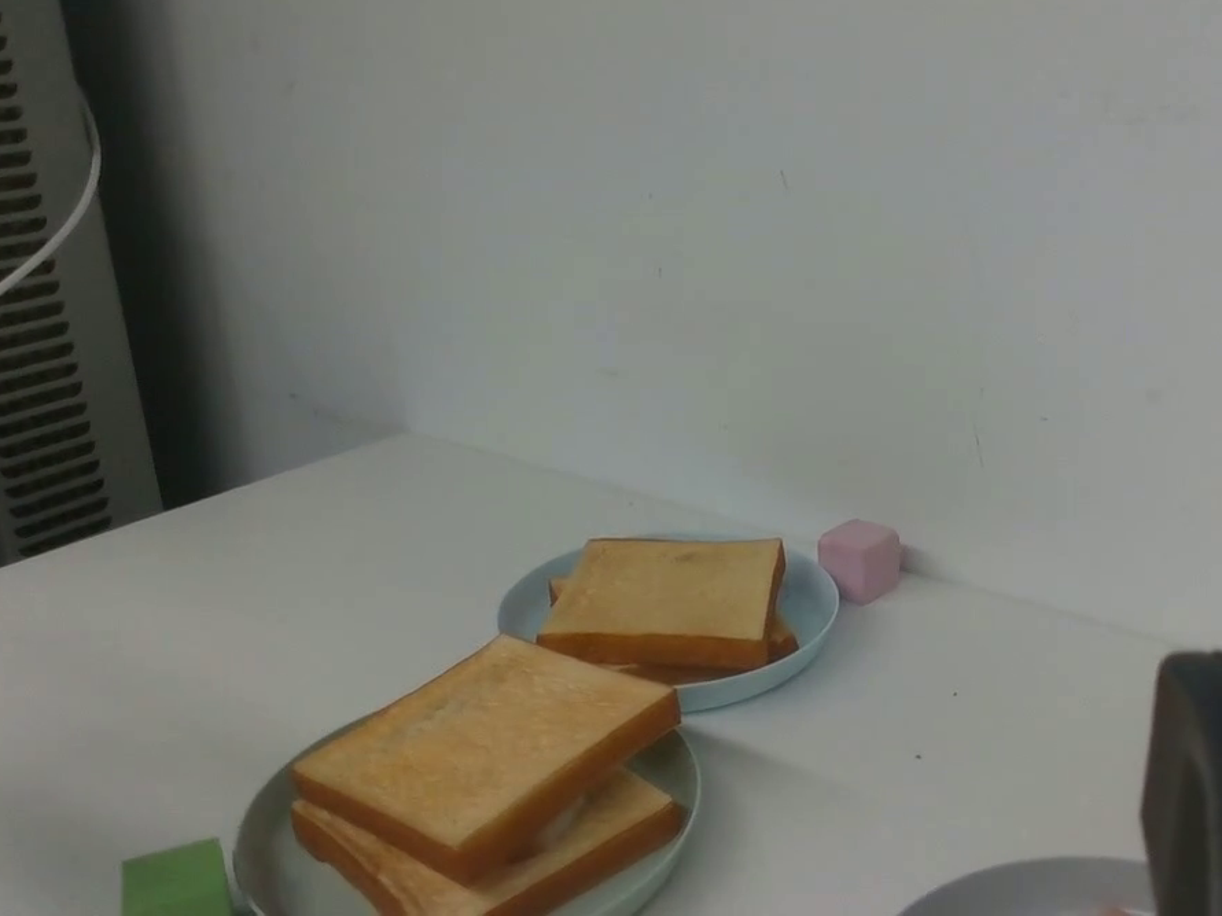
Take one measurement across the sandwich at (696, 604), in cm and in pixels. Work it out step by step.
Actual span ~ 11.6 cm
Edge pixels: (554, 604), (775, 604)
Span in the image = 775 - 554 = 221 px
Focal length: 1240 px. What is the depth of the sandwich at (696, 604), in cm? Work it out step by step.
Depth = focal length * actual span / span in the image = 1240 * 11.6 / 221 = 65.1 cm
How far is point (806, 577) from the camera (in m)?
0.707
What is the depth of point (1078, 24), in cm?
58.9
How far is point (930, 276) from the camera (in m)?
0.679
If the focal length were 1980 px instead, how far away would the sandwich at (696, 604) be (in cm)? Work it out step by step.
Depth = focal length * actual span / span in the image = 1980 * 11.6 / 221 = 103.9 cm
